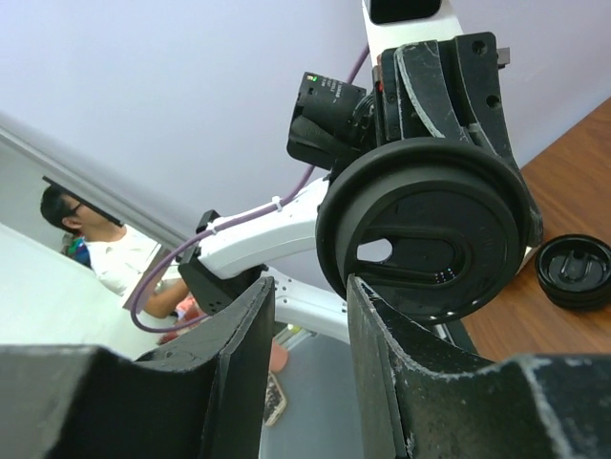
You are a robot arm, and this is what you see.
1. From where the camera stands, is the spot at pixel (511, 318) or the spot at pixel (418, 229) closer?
The spot at pixel (418, 229)
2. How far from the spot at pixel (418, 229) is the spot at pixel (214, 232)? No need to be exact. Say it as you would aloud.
Thirty-four centimetres
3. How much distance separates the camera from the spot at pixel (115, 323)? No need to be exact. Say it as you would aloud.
Two hundred eighty-five centimetres
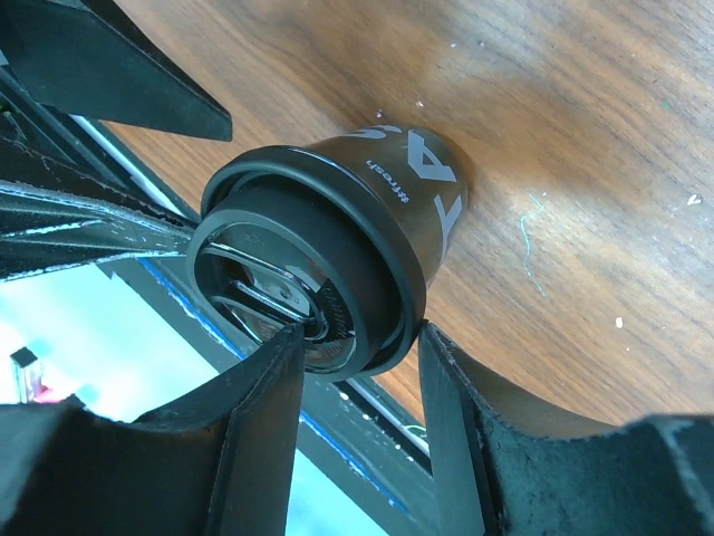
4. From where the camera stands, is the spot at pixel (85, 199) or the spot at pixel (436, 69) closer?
The spot at pixel (85, 199)
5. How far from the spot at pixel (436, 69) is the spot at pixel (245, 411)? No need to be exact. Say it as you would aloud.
Seventeen centimetres
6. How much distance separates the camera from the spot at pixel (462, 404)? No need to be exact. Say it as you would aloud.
Eight centimetres
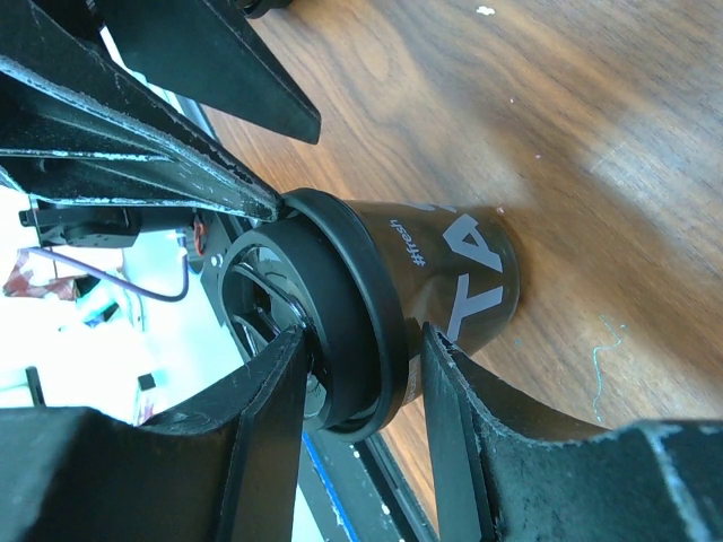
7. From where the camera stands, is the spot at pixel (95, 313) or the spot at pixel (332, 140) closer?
The spot at pixel (332, 140)
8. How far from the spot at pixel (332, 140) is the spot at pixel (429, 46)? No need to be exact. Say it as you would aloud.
Nine centimetres
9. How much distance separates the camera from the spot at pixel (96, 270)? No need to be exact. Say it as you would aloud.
Thirty-nine centimetres
